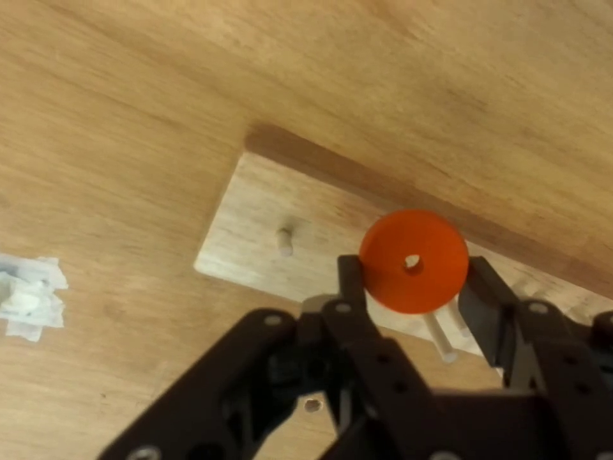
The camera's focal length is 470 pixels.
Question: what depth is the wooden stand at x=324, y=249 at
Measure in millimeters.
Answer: Close to 199 mm.

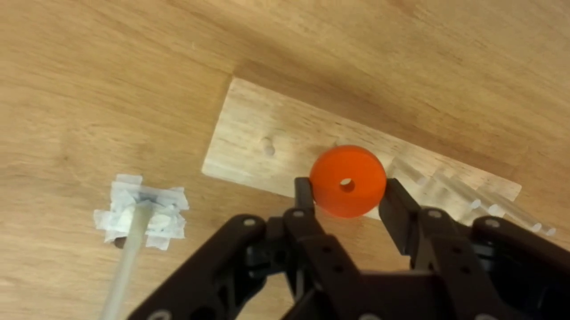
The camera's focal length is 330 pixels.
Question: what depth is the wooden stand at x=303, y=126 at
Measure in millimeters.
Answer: Close to 184 mm.

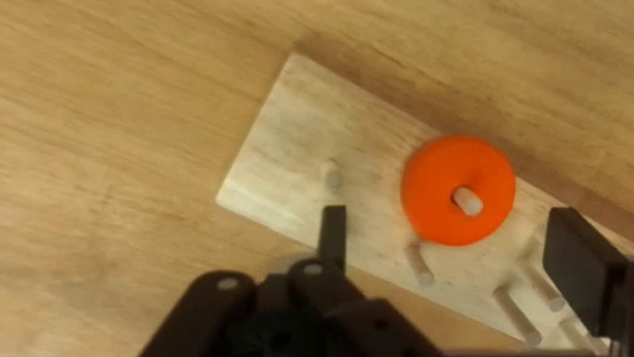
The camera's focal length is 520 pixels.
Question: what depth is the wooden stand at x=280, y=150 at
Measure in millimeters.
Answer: Close to 173 mm.

